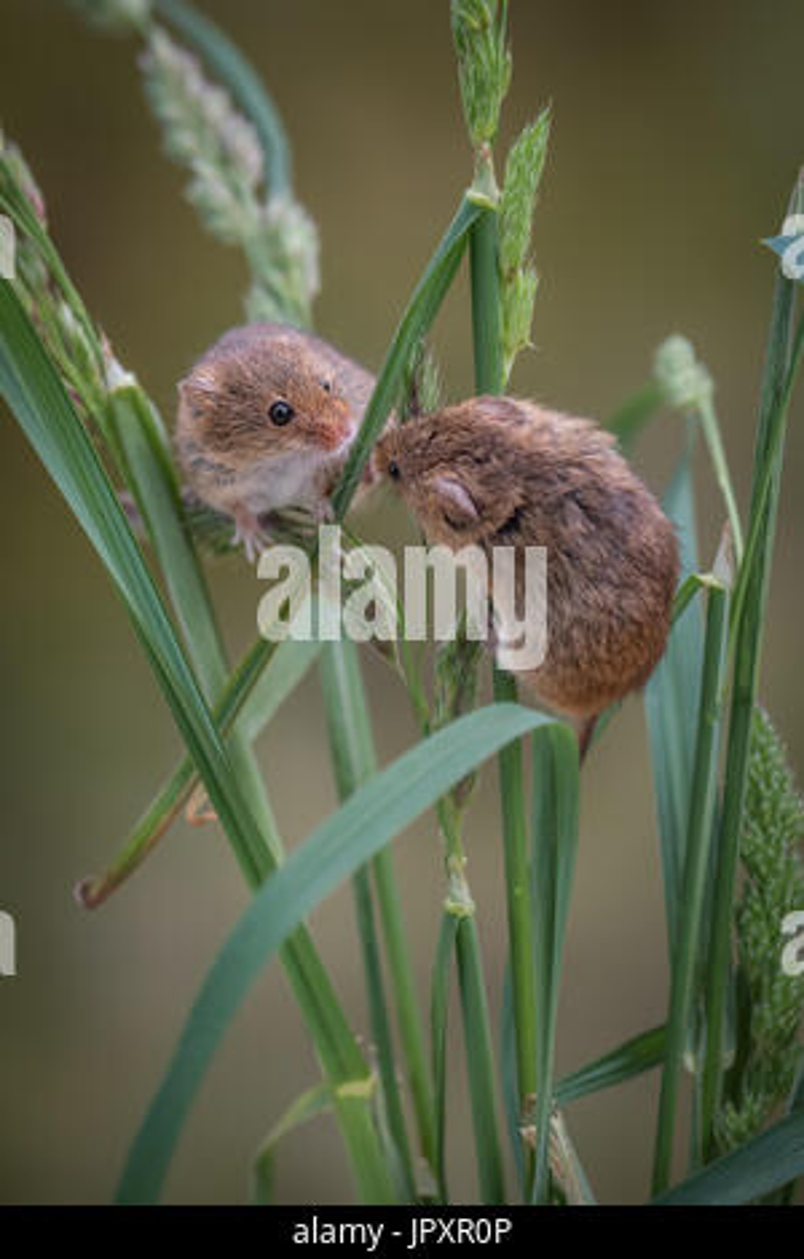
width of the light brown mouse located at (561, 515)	0.025 m
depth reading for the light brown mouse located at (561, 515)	0.259 m
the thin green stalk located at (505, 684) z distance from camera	0.248 m
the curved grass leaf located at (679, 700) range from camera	0.289 m
